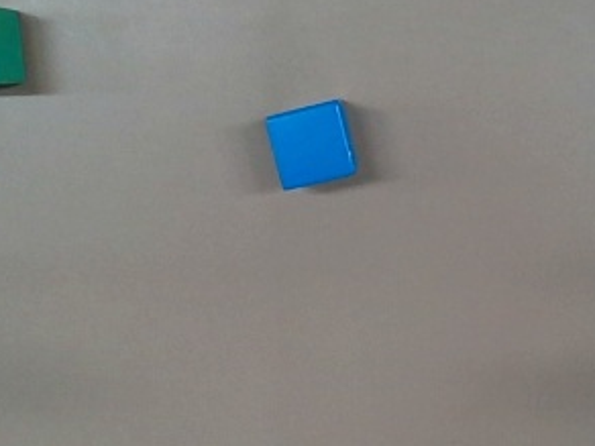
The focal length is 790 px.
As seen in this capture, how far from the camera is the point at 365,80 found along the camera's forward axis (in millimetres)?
555

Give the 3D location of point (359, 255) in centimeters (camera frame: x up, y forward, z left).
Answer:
(-2.4, 57.6, -4.6)

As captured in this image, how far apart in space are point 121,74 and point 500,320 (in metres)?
0.32

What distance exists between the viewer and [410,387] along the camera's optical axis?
58.9 cm

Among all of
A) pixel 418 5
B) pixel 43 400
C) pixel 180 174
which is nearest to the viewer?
pixel 418 5

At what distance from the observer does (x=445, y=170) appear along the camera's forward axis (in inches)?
22.00

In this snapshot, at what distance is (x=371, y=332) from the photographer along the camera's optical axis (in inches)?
23.02

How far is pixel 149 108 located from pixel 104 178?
0.200 ft

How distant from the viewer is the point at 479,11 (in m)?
0.54

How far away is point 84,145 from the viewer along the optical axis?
58.4cm

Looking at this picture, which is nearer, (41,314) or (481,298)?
(481,298)

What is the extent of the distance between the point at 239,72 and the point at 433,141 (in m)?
0.14

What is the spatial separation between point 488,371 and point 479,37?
24.2 cm

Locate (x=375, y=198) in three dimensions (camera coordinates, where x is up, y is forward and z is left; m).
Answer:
(0.017, 0.568, -0.057)

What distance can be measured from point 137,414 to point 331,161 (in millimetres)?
259

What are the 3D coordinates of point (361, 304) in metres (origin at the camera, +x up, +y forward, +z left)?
(-0.061, 0.582, -0.048)

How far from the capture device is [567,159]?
54.8 centimetres

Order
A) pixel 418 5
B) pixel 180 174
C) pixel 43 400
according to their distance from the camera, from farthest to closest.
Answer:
pixel 43 400
pixel 180 174
pixel 418 5

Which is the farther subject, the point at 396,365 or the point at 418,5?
the point at 396,365

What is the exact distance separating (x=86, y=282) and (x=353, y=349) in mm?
207

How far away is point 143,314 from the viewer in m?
0.60

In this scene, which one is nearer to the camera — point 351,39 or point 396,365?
point 351,39

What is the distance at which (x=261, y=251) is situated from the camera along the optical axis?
0.58 m
